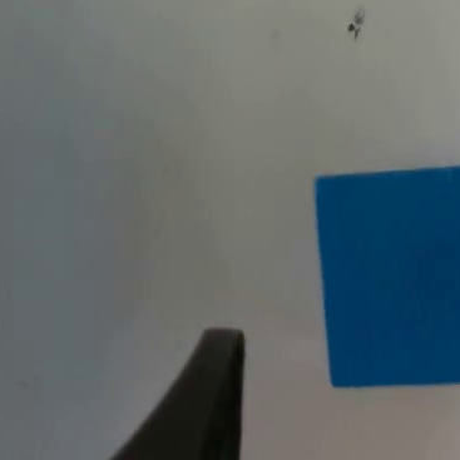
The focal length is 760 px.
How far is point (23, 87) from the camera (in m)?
0.249
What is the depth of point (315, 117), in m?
0.236
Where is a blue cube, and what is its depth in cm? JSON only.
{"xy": [423, 247], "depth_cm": 18.0}
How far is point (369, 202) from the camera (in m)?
0.182
